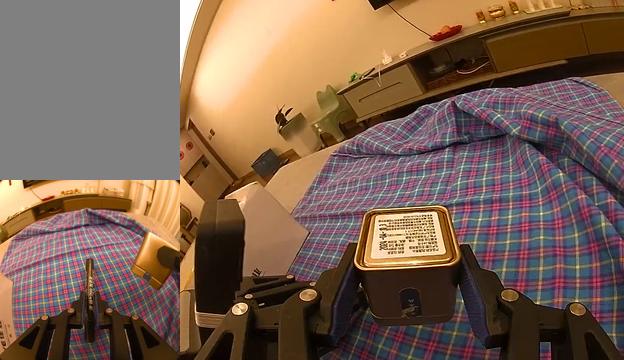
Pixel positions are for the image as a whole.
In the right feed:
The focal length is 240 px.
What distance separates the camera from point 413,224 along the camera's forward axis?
0.385ft

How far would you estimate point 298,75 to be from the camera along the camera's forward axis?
6.886 ft

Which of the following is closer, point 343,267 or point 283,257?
point 343,267

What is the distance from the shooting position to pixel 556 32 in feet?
2.798

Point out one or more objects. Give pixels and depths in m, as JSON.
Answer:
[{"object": "gold tin", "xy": [408, 266], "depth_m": 0.095}]

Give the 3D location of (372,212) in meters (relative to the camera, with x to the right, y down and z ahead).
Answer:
(-0.016, 0.017, 0.129)

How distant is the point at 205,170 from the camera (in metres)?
4.129

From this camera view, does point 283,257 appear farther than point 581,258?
Yes

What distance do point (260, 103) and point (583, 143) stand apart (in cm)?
326.2

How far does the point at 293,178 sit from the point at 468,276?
647 mm

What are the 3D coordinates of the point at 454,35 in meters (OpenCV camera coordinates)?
(0.322, -0.921, 1.286)

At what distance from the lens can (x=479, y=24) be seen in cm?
126.7

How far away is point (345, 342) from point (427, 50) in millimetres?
1444

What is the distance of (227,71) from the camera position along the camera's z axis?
93.09 inches

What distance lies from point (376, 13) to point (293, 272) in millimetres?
1789

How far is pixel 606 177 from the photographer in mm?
139

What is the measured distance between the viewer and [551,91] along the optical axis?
0.302 metres

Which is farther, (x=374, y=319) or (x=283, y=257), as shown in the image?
(x=283, y=257)
